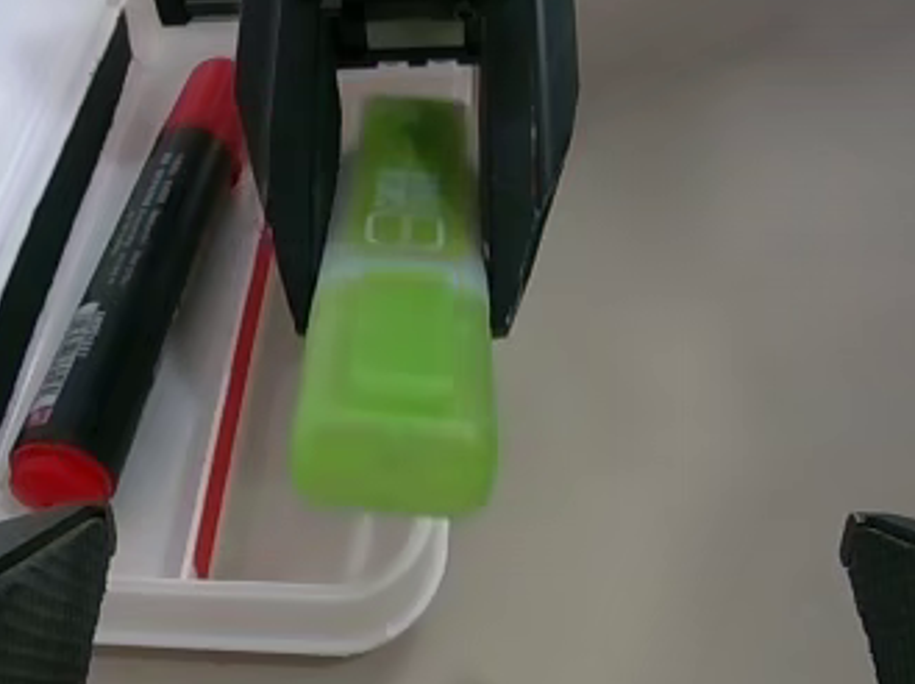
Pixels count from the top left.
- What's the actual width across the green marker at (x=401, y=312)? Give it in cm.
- 2.5 cm
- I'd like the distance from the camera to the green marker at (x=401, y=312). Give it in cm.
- 15.4 cm
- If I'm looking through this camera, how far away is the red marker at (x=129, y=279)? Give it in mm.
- 211 mm
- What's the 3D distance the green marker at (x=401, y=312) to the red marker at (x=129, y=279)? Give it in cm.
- 7.8 cm
